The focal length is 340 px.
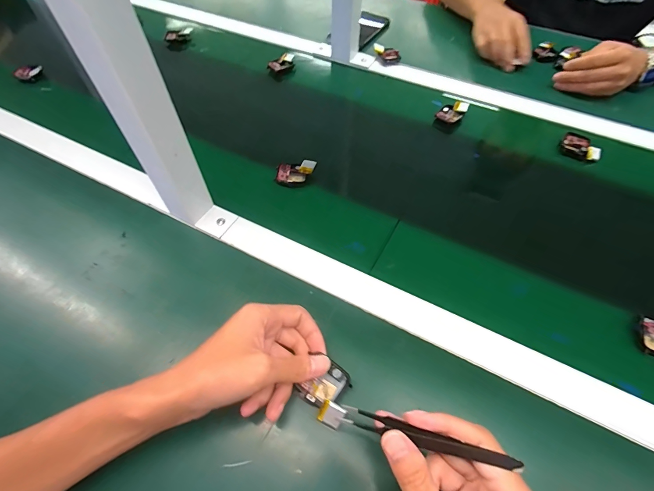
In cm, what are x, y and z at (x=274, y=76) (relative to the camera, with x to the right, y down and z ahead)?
(-9.6, -31.2, 62.6)

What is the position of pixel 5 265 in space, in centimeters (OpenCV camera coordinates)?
(-37.1, 2.3, 39.3)

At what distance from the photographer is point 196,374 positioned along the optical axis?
252mm

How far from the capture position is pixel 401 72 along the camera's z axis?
633 mm

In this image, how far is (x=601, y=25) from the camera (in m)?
0.773

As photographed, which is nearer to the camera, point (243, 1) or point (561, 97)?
point (561, 97)

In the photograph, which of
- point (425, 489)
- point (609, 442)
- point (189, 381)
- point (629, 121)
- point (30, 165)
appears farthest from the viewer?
point (629, 121)

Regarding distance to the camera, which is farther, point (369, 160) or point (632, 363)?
point (369, 160)

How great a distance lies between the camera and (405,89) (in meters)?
0.687

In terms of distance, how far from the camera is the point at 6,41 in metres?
1.170

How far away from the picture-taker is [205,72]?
0.680 meters

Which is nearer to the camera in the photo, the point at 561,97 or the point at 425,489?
the point at 425,489

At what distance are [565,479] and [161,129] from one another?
1.543ft

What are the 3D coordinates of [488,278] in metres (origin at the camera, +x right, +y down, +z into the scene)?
(0.185, 0.037, 0.388)

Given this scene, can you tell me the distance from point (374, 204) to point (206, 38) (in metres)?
0.536

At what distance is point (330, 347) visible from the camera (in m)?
0.350

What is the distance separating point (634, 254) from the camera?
2.944ft

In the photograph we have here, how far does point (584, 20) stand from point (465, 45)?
0.354 m

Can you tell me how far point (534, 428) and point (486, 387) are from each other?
0.048 metres

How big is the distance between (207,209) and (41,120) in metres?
0.492

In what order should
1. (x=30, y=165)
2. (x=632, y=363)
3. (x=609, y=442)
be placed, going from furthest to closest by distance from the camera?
(x=30, y=165) → (x=632, y=363) → (x=609, y=442)

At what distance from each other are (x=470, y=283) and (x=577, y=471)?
0.184m

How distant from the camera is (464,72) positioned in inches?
26.22
